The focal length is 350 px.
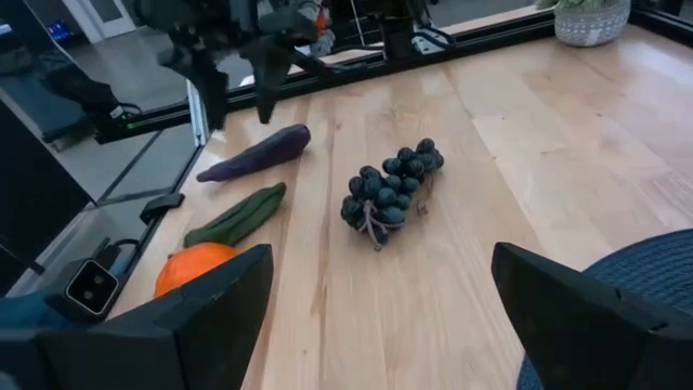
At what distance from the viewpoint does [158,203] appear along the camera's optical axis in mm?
472

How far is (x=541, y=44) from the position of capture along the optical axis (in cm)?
56.6

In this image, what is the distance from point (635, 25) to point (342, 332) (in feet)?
2.090

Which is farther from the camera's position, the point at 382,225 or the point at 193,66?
the point at 193,66

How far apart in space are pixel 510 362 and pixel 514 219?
0.131 metres

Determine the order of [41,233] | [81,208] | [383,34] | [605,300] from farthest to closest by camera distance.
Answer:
[81,208]
[41,233]
[383,34]
[605,300]

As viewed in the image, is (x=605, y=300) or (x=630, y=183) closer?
(x=605, y=300)

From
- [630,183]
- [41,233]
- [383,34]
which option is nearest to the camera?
[630,183]

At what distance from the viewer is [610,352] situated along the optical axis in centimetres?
6.4

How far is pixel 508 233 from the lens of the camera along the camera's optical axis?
30.5 centimetres

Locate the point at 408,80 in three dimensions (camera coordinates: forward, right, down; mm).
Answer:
(586, 102, -195)

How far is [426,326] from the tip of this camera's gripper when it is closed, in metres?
0.177

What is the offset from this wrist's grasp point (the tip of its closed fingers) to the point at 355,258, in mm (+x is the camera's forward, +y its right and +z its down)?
(218, -3, 39)

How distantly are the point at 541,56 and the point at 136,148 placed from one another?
119.17 inches

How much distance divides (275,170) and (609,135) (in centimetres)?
39.2

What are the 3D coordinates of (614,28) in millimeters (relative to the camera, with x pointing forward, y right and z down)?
(493, 379, -239)

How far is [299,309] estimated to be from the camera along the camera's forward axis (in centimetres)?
30.0

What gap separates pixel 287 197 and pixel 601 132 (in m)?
0.357

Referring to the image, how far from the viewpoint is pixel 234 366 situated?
8.0 cm

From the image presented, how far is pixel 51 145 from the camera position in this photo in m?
3.146

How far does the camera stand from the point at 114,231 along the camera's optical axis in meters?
1.985

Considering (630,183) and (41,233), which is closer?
(630,183)

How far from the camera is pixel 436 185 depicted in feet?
1.226

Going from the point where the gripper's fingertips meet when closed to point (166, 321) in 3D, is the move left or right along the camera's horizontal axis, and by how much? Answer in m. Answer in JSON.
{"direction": "left", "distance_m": 0.042}

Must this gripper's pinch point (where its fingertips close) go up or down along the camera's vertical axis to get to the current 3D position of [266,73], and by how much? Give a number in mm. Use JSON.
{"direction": "up", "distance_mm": 140}

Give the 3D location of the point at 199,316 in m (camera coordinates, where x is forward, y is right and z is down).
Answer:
(0.065, -0.028, 0.022)

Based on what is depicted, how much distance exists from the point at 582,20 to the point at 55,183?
8.546ft
